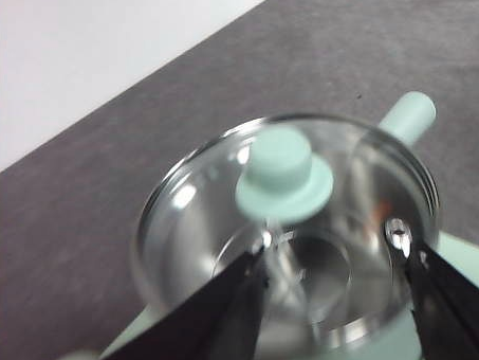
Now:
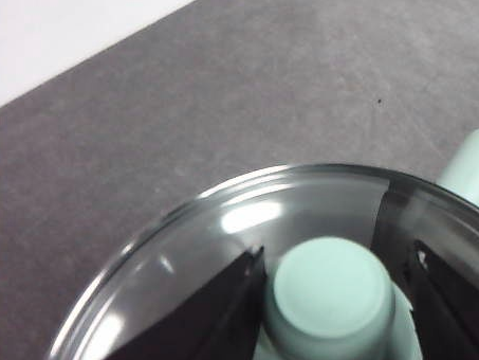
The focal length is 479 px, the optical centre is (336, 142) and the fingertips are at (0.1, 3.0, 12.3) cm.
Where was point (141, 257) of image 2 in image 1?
[189, 169]
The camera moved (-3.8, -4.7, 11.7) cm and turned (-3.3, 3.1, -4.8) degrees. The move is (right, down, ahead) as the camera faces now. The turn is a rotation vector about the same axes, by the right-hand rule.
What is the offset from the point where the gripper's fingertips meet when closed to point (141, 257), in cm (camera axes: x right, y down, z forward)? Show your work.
Same point in image 1: (189, 169)
Lens distortion: small
Without the rotation = (189, 169) rotated by (3.3, -3.1, 4.8) degrees = (160, 128)
Parallax in y = 128 - 257 = -129 px
Pixels from centre = 128 - 142 = -14 px
Depth = (focal length * move down - pixels from centre * move ahead) / parallax = (479 * (-4.7) - (-14) * 11.7) / (-129) = (-2251.3 - (-163.8)) / (-129) = -2087.5 / (-129) = 16.2 cm
Right of the camera = (x - centre x) * depth / focal length = (141 - 336) * 16.2 / 479 = -6.6 cm
Down from the camera = (y - centre y) * depth / focal length = (257 - 142) * 16.2 / 479 = 3.9 cm
From the fingertips = (right, down, depth) - fingertips = (-6.6, 3.9, 16.2) - (0.1, 3.0, 12.3) = (-6.7, 0.9, 3.9) cm
Would the fingertips close on that exact spot? no
